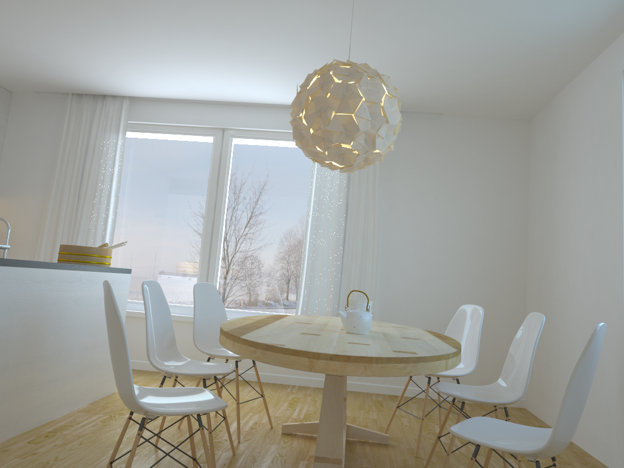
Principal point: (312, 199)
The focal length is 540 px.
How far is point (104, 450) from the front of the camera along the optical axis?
2839 millimetres

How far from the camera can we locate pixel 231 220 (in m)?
5.47

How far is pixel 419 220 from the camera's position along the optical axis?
5.23 m

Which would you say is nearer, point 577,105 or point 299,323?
point 299,323

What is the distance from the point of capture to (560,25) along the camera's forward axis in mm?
3436

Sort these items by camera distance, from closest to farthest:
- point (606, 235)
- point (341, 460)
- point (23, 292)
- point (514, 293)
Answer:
1. point (341, 460)
2. point (23, 292)
3. point (606, 235)
4. point (514, 293)

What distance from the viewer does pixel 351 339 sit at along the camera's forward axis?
7.74 feet

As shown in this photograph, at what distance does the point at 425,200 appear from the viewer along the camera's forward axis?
526cm

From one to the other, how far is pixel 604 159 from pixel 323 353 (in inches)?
109

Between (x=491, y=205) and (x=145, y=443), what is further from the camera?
(x=491, y=205)

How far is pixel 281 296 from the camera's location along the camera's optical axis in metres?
5.31

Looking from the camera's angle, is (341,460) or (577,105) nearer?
(341,460)

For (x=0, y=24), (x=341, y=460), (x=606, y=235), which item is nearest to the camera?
(x=341, y=460)

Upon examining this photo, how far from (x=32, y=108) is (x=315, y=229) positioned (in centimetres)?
330

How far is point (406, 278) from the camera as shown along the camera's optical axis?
5148 millimetres

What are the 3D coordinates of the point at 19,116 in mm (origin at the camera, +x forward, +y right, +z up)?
(5727, -3103, 891)

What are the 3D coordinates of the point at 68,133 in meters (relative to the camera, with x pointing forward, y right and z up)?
(5.59, -2.52, 0.69)

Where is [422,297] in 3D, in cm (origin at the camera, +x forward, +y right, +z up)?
(511, 105, -92)

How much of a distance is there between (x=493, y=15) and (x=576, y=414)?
2.48 metres

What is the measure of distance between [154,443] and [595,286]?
9.70ft

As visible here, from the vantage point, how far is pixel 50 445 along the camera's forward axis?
284 cm

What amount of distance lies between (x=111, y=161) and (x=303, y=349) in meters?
4.29

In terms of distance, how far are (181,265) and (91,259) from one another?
1.52 m
